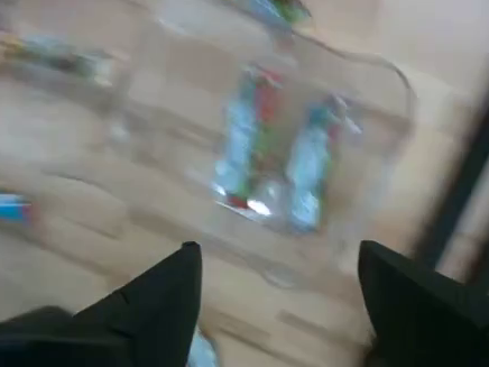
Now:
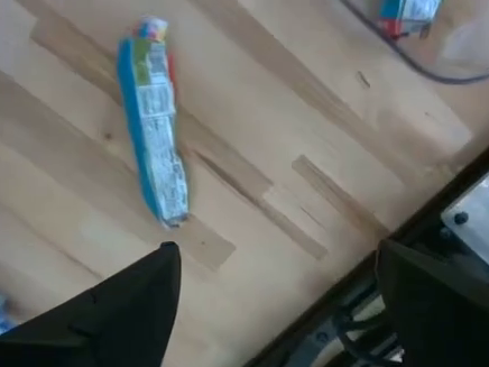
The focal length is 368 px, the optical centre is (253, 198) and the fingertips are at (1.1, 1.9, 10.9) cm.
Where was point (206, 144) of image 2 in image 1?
[226, 322]
